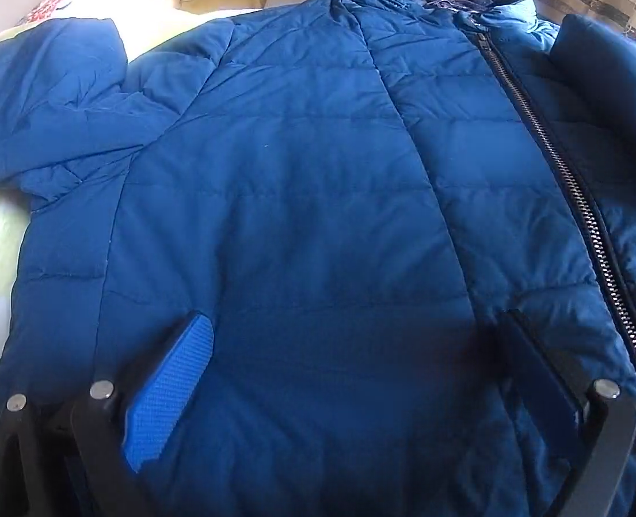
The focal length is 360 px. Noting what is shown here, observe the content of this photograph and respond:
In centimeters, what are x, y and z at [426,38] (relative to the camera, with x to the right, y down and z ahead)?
(7.8, -16.2, 21.7)

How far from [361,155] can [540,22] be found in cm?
28.2

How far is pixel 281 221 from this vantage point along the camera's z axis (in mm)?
139

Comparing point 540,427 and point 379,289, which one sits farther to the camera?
point 379,289

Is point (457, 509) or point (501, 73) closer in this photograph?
point (457, 509)

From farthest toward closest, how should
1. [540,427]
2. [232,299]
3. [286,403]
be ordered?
[232,299] > [286,403] > [540,427]

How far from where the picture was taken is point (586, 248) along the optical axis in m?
0.124

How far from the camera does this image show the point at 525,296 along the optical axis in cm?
11.6

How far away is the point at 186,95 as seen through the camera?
0.605 ft

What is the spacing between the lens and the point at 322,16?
0.748 ft

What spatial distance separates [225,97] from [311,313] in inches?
5.51

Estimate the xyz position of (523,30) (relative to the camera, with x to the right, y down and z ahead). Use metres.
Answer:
(0.173, -0.193, 0.219)

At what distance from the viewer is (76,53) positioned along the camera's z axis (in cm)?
15.5

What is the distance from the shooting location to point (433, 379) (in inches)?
4.07

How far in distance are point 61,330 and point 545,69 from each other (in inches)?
12.96

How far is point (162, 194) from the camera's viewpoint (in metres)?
0.148

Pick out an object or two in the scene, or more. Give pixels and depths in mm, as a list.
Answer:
- blue jacket (299,196): 146 mm

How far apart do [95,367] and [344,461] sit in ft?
0.290
